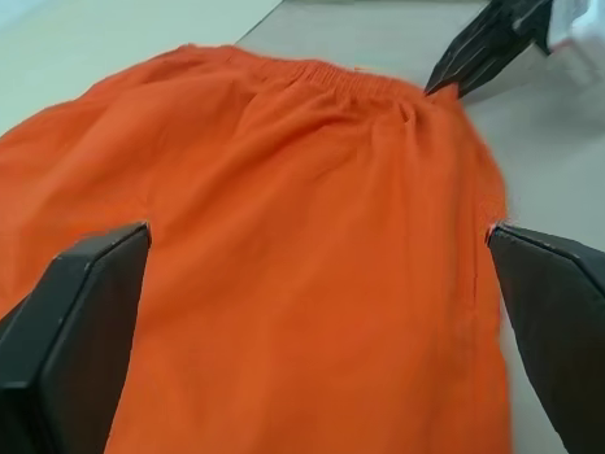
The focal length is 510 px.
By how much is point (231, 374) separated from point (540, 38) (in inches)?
10.48

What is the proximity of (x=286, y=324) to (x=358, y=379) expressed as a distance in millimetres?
45

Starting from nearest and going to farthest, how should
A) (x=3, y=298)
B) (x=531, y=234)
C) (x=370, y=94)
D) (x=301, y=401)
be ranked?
1. (x=531, y=234)
2. (x=301, y=401)
3. (x=3, y=298)
4. (x=370, y=94)

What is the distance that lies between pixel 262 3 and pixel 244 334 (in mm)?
456

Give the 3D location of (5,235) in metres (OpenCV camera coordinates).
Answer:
(-0.200, 0.006, 0.333)

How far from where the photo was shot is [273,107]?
1.242ft

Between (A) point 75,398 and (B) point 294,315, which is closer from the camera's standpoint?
(A) point 75,398

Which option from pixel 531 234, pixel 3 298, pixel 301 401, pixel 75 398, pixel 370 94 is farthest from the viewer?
pixel 370 94

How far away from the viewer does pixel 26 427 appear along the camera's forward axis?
0.198ft

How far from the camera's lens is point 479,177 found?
30.6cm

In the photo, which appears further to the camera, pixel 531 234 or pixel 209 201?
pixel 209 201

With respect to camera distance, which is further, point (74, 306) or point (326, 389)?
point (326, 389)

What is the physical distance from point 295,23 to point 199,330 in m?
0.385

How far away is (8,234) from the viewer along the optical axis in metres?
0.331

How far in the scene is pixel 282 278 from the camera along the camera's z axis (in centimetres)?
27.8

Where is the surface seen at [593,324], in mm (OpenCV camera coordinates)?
(41, 14, 75)

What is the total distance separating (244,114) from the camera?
1.262 feet

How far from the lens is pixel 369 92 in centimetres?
39.9

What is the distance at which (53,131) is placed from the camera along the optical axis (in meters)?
0.398

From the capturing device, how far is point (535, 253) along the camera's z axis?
90 millimetres

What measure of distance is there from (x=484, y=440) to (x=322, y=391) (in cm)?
6.9

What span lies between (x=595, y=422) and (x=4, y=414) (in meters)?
0.079

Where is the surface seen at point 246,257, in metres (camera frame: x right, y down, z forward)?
(-0.033, 0.017, 0.294)
